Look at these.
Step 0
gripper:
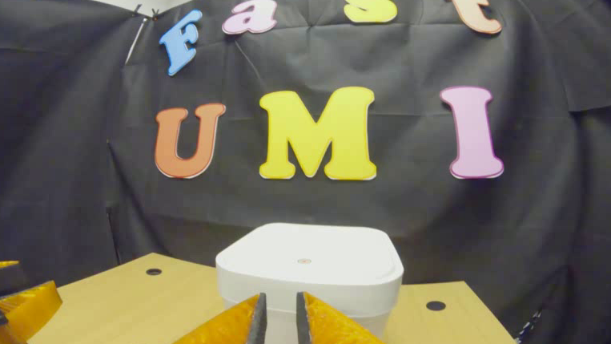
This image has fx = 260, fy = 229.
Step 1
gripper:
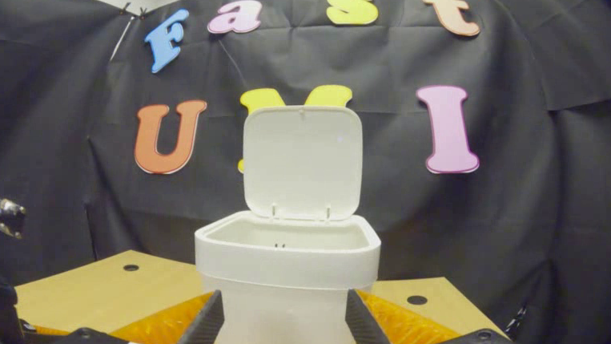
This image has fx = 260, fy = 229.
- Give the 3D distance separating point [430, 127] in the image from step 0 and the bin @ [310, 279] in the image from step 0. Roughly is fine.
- Approximately 59 cm
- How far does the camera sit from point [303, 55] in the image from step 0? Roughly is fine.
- Approximately 76 cm
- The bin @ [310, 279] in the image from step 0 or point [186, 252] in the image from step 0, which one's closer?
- The bin @ [310, 279] in the image from step 0
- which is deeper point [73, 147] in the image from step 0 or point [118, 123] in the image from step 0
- Point [118, 123] in the image from step 0
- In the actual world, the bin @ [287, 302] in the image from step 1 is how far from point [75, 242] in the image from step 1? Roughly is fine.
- Approximately 107 cm
